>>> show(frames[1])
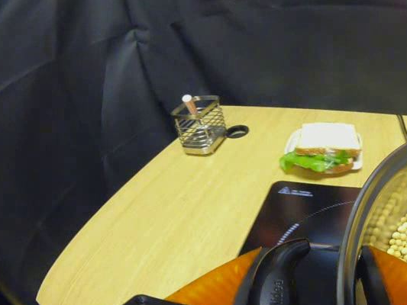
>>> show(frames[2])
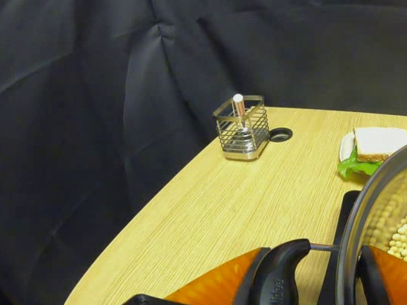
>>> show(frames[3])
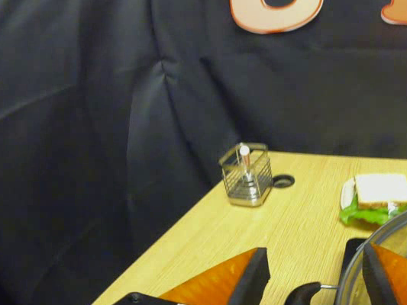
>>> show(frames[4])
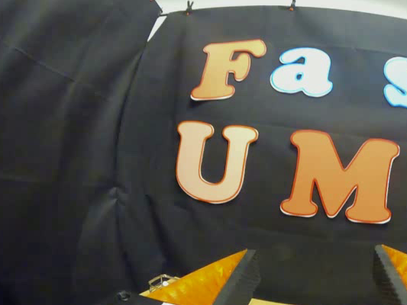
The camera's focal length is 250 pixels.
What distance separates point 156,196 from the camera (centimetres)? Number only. 99.4
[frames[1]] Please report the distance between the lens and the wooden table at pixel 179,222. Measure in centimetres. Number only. 39.0
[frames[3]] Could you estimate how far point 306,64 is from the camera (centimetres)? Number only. 55.6
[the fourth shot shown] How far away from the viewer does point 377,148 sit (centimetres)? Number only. 61.2
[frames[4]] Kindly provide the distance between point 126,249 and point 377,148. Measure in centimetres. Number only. 110.3
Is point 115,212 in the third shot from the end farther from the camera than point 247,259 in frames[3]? Yes.
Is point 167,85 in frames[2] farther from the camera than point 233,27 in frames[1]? Yes.
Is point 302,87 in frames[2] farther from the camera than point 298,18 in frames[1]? Yes.
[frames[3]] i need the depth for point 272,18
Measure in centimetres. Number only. 55.3
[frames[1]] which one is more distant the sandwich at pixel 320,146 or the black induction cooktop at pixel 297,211 sandwich
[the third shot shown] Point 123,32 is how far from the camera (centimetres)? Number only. 67.0
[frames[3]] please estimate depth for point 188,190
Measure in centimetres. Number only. 89.9
